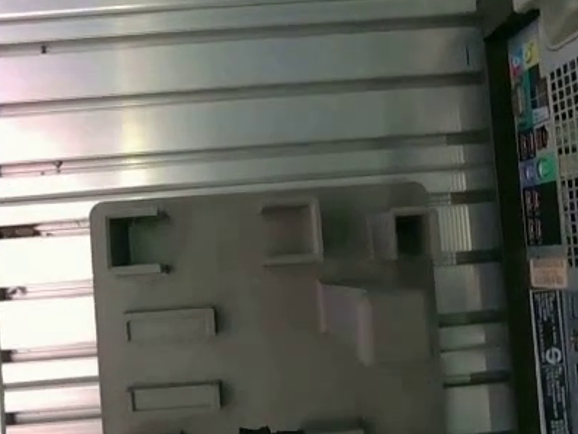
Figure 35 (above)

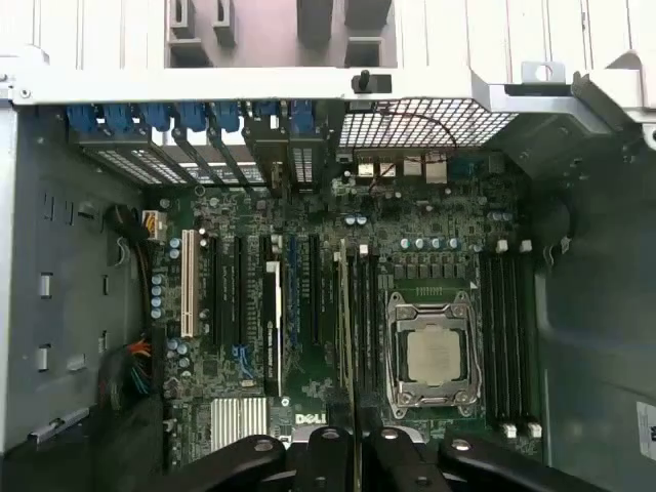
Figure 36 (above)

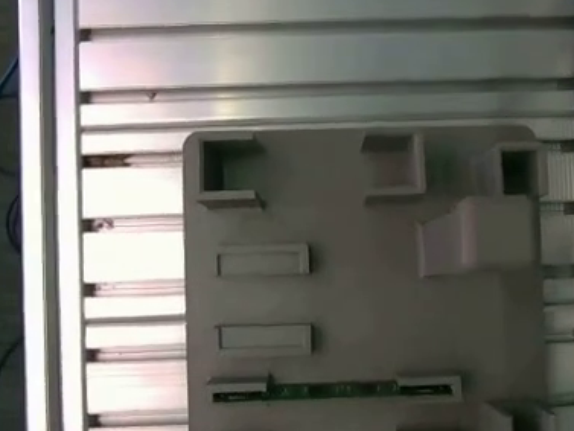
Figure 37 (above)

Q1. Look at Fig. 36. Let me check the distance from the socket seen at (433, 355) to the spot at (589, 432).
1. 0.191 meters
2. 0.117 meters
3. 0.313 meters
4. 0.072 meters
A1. 2

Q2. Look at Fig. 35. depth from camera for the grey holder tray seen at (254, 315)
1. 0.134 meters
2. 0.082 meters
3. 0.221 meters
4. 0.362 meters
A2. 4

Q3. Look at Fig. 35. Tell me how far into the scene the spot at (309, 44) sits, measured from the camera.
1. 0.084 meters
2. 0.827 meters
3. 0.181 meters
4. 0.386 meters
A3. 4

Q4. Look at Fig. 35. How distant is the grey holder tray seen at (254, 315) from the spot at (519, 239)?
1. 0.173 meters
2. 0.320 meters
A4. 1

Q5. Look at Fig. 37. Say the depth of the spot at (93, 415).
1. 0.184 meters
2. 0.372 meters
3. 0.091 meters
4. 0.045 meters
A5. 2

